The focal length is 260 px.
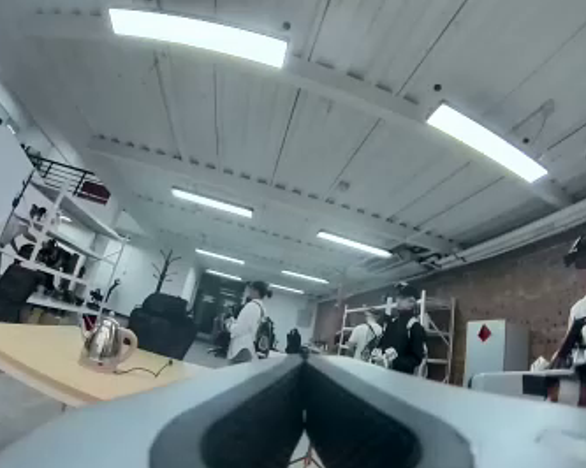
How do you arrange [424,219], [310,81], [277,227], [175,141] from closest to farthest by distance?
[310,81]
[175,141]
[424,219]
[277,227]

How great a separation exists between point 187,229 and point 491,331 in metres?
4.00

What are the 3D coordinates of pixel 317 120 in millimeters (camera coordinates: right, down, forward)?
(155, -738, 1643)

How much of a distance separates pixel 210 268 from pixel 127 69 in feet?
10.13

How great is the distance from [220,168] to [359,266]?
2.43 meters

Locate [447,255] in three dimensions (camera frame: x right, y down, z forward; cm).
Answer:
(177.5, 25.5, 277.6)

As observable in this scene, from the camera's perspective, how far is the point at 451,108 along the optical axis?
102.0 cm

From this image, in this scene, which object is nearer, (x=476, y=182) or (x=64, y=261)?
(x=476, y=182)

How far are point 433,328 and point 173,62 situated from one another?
3.25 metres

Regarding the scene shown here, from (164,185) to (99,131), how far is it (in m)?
0.99

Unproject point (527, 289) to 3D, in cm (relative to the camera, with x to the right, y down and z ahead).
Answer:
(209.1, 50.2, 187.9)

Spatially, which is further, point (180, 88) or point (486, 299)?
point (486, 299)

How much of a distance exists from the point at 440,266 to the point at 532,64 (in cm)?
238.5

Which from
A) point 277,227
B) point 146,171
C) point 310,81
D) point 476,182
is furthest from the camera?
point 277,227

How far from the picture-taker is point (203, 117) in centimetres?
180.2

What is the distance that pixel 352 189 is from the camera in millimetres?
2289

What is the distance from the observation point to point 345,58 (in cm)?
119.9

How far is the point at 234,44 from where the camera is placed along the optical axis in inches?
38.09

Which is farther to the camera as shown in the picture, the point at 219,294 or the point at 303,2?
the point at 219,294

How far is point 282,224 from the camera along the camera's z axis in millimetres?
3383

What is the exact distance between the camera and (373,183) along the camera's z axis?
7.060ft

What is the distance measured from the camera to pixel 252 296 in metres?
2.27

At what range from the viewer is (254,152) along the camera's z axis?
6.836ft
